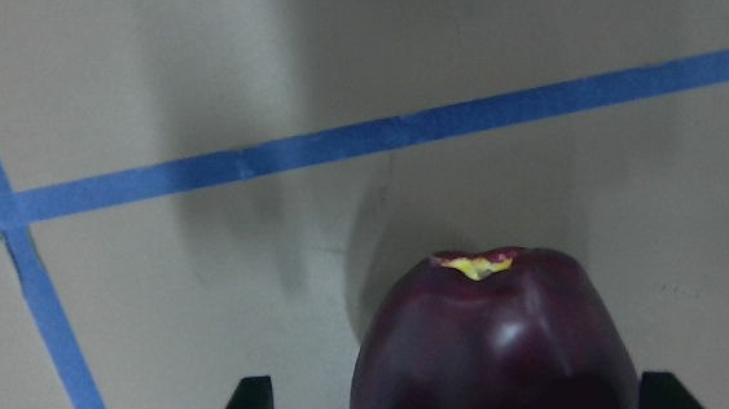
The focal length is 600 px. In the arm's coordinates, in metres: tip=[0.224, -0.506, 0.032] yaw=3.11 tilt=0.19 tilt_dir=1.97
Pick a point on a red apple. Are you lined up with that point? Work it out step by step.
Red apple: at (496, 375)
Spot straight below the gripper: (452, 387)
Error right in the image ≈ 0.009 m
Error up in the image ≈ 0.010 m
Image right, in the arm's axes = (cos(yaw), sin(yaw)) = (cos(3.11), sin(3.11)) = (-1.000, 0.032)
Image up, in the arm's axes = (-sin(yaw), cos(yaw)) = (-0.032, -1.000)
Move = error right × image right + error up × image up = 0.009 × (-1.000, 0.032) + 0.010 × (-0.032, -1.000) = (-0.009, -0.010) m
New position = tip + move = (0.224, -0.506) + (-0.009, -0.010) = (0.215, -0.516) m
Distance to move = √((-0.009)² + (-0.010)²) = 0.013 m
Lined up (within 0.02 m)? 0.013 < 0.02, so yes
